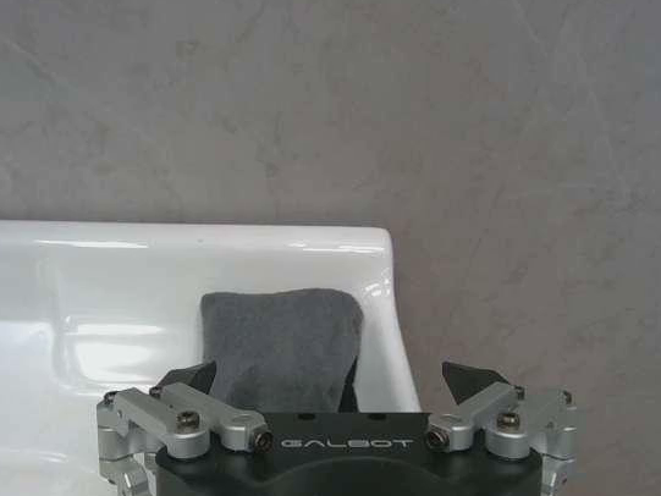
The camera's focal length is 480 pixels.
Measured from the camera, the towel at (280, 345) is 26.0cm away.
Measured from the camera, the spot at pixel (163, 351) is 29.3cm away.
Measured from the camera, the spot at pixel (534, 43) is 27.0cm away.
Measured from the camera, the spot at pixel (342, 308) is 28.1cm away.
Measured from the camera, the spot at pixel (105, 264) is 29.4cm away.
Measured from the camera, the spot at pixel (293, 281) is 30.5cm away.
